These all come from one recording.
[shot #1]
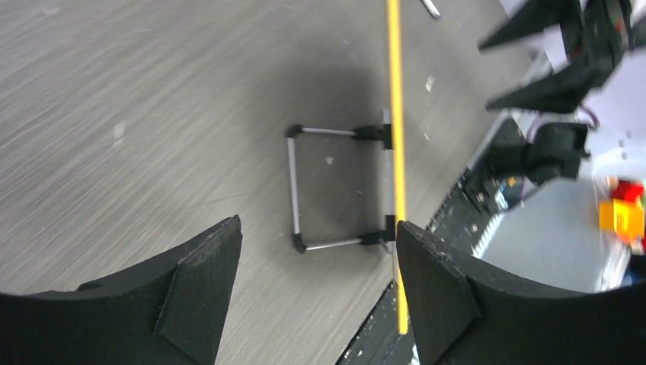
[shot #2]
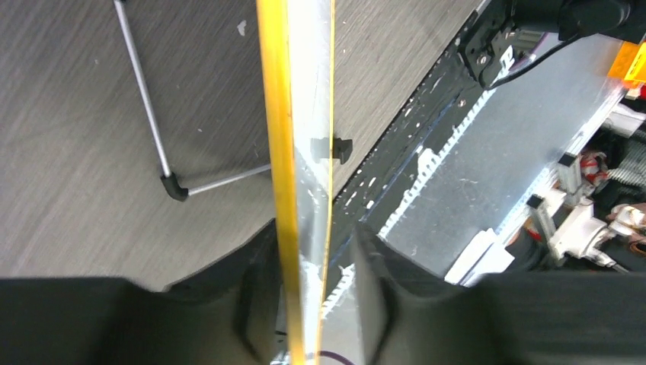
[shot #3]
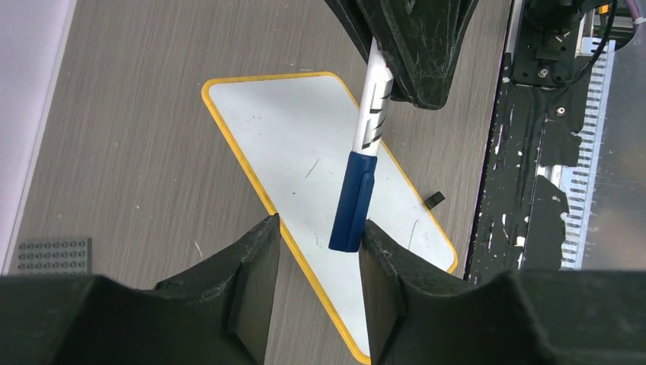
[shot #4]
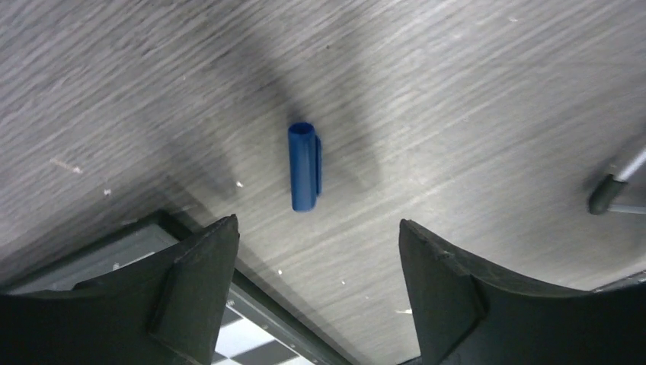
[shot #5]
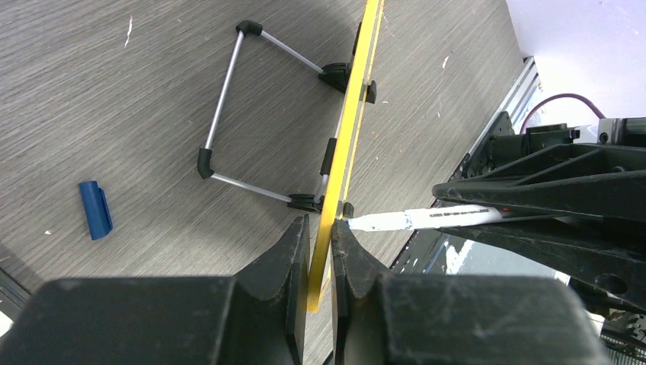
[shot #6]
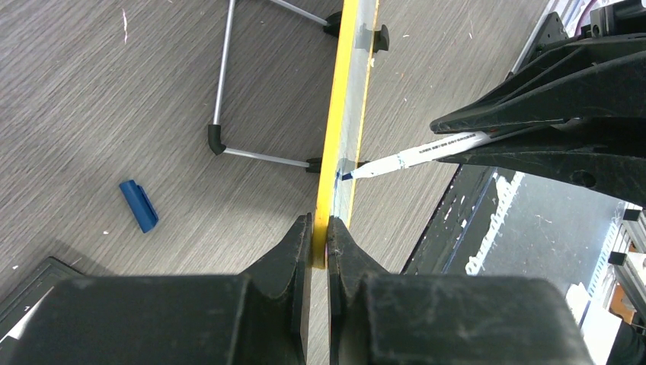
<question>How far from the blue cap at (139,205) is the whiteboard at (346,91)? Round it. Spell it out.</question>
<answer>Twenty centimetres.</answer>
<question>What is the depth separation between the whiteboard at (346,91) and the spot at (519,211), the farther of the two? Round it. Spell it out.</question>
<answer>Thirty-nine centimetres.</answer>
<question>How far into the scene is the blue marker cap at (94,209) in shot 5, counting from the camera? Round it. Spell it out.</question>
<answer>Twenty-three centimetres.</answer>
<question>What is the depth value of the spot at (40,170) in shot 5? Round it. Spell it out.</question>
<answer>Twenty-two centimetres.</answer>
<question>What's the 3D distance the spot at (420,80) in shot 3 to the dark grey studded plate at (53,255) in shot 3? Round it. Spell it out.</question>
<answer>Sixty-four centimetres.</answer>
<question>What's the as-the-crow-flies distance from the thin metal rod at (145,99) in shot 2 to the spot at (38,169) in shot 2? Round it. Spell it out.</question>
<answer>Eight centimetres.</answer>
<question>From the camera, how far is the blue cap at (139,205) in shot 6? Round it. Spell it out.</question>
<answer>Twenty-five centimetres.</answer>
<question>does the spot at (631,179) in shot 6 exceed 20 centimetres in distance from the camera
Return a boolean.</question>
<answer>False</answer>
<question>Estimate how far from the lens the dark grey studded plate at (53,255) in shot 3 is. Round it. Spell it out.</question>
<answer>Fifty-two centimetres.</answer>
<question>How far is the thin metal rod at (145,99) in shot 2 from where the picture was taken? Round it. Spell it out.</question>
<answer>Twenty-three centimetres.</answer>
